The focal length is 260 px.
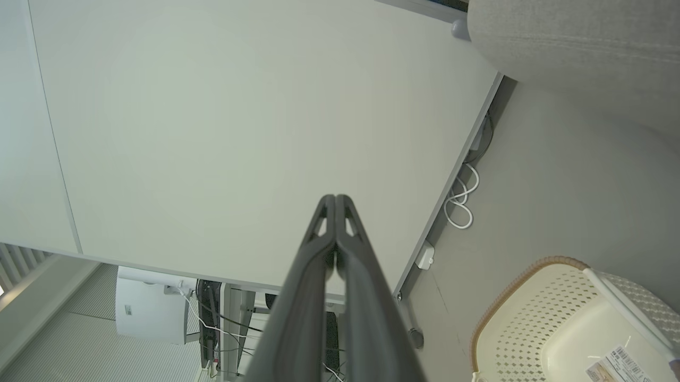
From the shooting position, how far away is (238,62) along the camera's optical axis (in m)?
0.624

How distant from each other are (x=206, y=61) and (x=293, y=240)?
58.0 centimetres

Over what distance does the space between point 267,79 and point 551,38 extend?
1.906 feet

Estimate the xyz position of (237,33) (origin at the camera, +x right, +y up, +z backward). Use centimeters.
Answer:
(-23.5, 36.2, -59.5)

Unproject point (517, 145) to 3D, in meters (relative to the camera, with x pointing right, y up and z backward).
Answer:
(0.464, 0.112, -0.661)

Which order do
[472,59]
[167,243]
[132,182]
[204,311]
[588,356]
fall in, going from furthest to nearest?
[204,311] > [167,243] > [132,182] > [472,59] > [588,356]

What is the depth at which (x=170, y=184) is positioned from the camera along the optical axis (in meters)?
0.771

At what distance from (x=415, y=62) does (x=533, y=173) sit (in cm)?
38.8

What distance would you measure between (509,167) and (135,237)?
117.2cm

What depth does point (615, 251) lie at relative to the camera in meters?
0.403

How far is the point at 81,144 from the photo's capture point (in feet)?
2.287

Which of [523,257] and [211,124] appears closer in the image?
[523,257]

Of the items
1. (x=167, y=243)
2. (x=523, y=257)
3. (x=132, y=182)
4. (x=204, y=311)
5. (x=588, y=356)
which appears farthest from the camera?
(x=204, y=311)

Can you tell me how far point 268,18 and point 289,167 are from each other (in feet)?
1.226

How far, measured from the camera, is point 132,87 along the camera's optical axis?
0.637m

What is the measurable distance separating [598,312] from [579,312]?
1.03 inches

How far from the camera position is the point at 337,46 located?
621 mm

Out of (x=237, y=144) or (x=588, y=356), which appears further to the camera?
(x=237, y=144)

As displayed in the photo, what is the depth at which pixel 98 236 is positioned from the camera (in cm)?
84.7

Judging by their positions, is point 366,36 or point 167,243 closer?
point 366,36

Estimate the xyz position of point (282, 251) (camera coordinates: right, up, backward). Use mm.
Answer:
(-197, -224, -913)

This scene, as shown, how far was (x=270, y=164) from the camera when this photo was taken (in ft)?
2.478

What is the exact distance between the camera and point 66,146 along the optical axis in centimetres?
69.7
